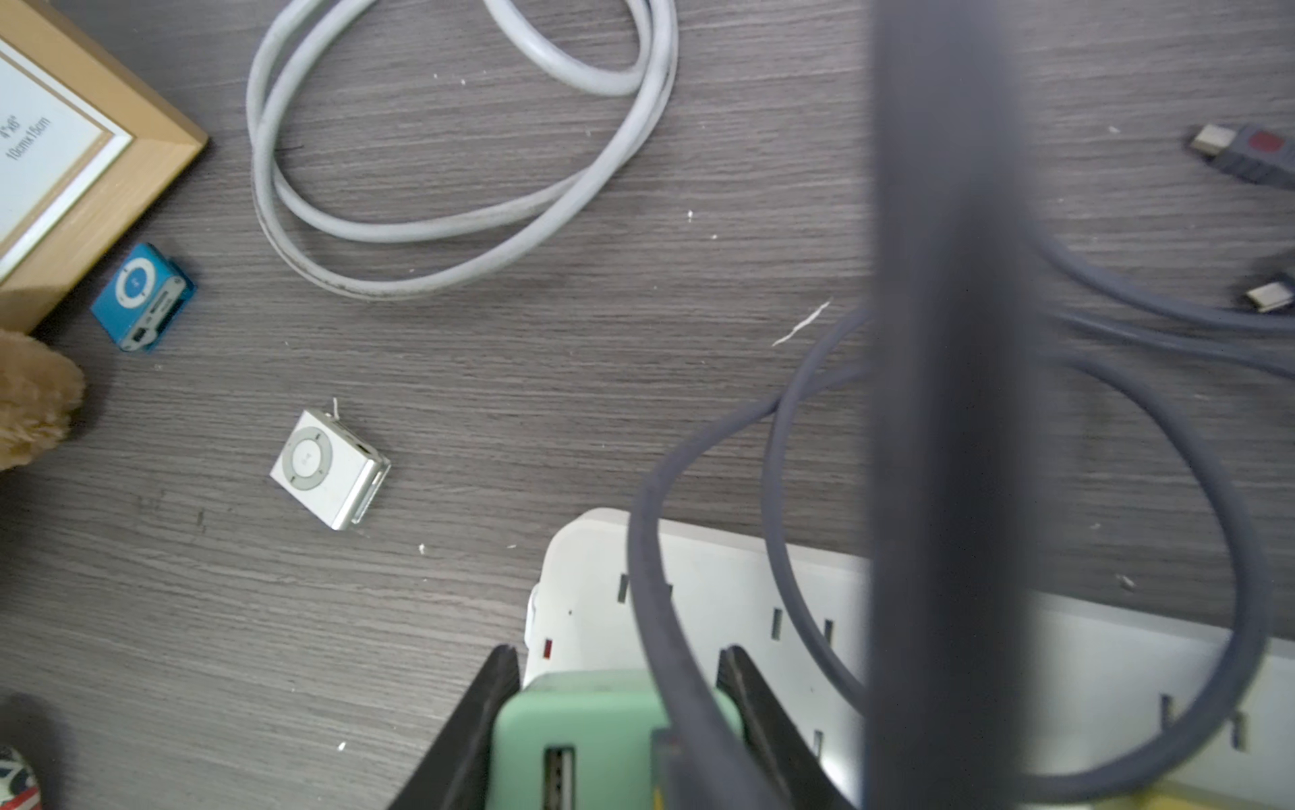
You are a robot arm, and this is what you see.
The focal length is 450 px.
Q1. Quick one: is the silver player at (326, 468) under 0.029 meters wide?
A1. No.

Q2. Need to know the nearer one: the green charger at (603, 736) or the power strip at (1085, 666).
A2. The green charger.

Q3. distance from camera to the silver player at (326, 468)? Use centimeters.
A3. Approximately 16.8 centimeters.

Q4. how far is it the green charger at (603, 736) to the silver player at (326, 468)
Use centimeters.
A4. Approximately 14.9 centimeters.

